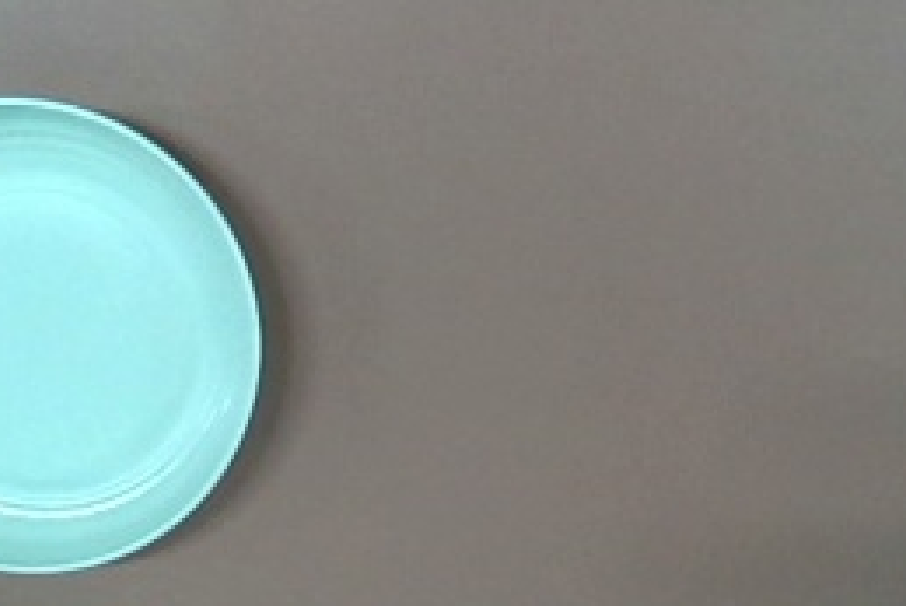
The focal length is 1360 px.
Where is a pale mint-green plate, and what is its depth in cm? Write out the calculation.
Location: (22, 310)
Endpoints: (22, 99), (22, 572)
Apparent size = 572 - 99 = 473 px
Actual size ≈ 19.9 cm
Distance = focal length · actual size / apparent size = 1360 · 19.9 / 473 = 57.2 cm
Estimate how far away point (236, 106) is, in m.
0.56
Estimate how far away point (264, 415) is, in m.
0.58
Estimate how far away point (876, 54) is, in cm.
55.4
